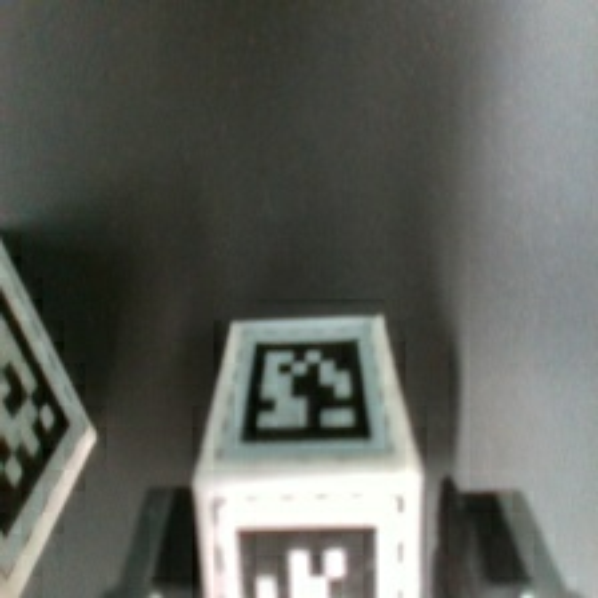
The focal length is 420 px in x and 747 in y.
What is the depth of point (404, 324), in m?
0.086
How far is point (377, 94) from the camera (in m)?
0.077
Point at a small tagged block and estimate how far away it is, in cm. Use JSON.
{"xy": [308, 481], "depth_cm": 5.8}
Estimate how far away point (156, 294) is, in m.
0.085
